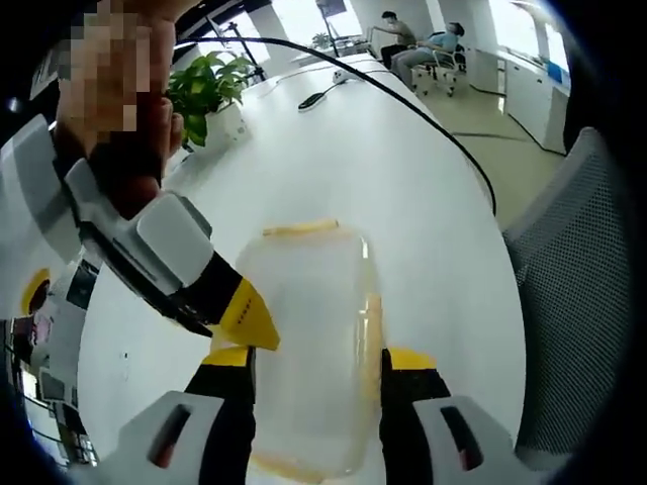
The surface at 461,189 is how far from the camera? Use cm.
22.3 centimetres.
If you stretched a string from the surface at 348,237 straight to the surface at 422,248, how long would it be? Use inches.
3.2 inches.
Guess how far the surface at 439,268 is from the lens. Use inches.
7.3 inches.
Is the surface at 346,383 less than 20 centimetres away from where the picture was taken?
Yes.
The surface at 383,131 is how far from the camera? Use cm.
33.5 centimetres.
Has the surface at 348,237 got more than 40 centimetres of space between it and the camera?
No.
